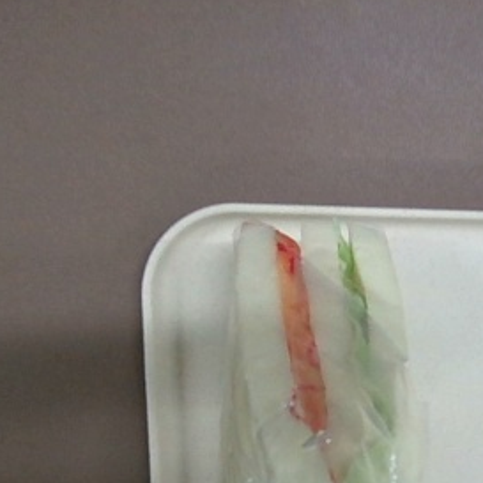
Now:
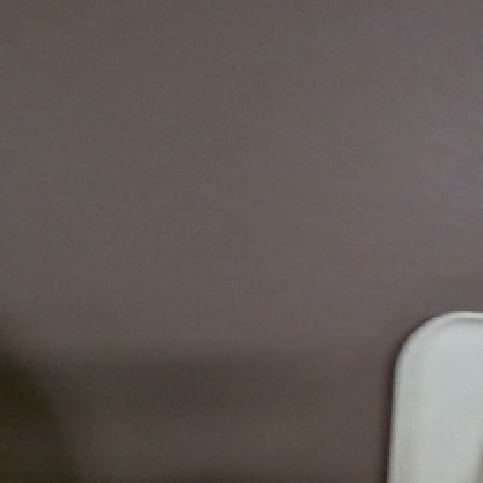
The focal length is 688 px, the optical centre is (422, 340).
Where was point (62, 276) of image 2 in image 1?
out of view
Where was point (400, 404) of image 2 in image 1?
[157, 335]
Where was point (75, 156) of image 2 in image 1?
out of view
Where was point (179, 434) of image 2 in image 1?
out of view
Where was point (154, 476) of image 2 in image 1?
out of view
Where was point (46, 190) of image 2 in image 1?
out of view
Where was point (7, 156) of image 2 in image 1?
out of view
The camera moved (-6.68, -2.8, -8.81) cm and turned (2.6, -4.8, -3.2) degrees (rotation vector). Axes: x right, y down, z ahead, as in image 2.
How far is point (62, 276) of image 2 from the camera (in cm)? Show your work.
In image 1: out of view, so can't triangulate
Estimated depth ≈ 33.6 cm
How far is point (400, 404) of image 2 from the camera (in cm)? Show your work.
In image 1: (157, 335)
Lens distortion: small
Without the rotation = (157, 335) rotated by (-2.6, 4.8, 3.2) degrees = (221, 353)
Disparity in x = 221 - 400 = -179 px
Pixels from centre = 221 - 422 = -201 px
Depth = (focal length × move right - pixels from centre × move ahead) / disparity = (688 × (-6.68) - (-201) × (-8.81)) / (-179) = (-4595.84 - 1770.81) / (-179) = -6366.65 / (-179) = 35.6 cm
